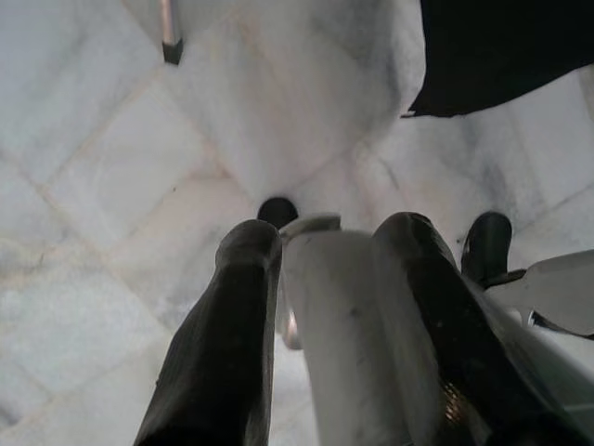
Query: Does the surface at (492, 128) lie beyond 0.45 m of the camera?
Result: yes
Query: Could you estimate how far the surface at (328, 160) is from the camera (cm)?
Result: roughly 58.1 cm
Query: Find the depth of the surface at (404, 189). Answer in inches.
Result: roughly 23.3 in
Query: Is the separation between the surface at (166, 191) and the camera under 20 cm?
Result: no
